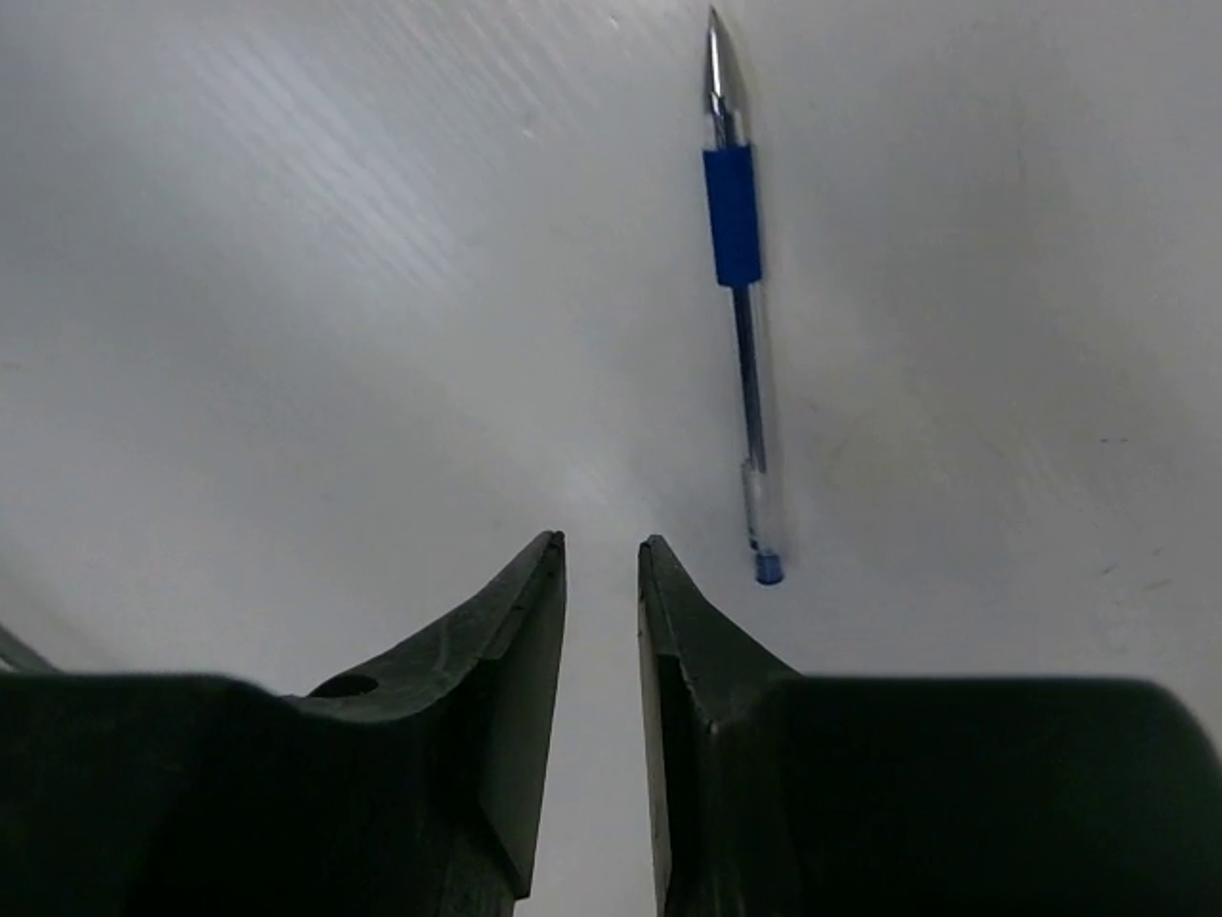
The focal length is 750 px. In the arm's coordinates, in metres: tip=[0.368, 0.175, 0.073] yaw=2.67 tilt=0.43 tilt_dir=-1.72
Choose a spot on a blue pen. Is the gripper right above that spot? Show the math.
Blue pen: pixel (728, 163)
Going straight down, the gripper lands at: (636, 435)
Error right in the picture ≈ 0.020 m
Error up in the picture ≈ 0.068 m
Picture right, in the arm's axes = (cos(yaw), sin(yaw)) = (cos(2.67), sin(2.67)) = (-0.891, 0.454)
Picture up, in the arm's axes = (-sin(yaw), cos(yaw)) = (-0.454, -0.891)
Move = error right × picture right + error up × picture up = 0.020 × (-0.891, 0.454) + 0.068 × (-0.454, -0.891) = (-0.049, -0.052) m
New position = tip + move = (0.368, 0.175) + (-0.049, -0.052) = (0.319, 0.123) m
Length of the move = √((-0.049)² + (-0.052)²) = 0.071 m
Lined up (within 0.02 m)? 0.071 ≥ 0.02, so no
